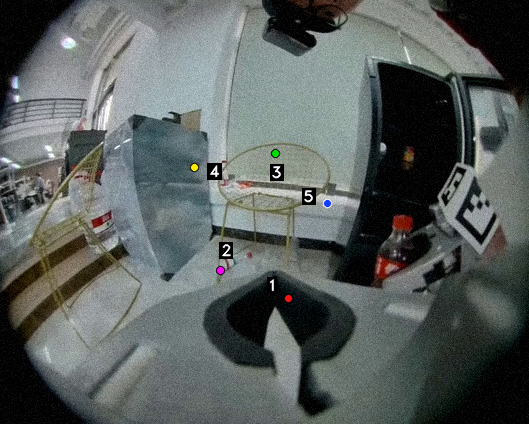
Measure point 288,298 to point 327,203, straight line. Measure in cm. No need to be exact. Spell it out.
eighty centimetres
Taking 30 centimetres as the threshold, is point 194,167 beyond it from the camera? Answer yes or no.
yes
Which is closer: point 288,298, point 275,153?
point 288,298
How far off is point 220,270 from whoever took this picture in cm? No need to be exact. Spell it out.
sixty-seven centimetres
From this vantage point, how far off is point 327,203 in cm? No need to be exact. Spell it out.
seventy-eight centimetres
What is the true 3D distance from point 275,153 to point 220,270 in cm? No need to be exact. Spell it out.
ninety-two centimetres
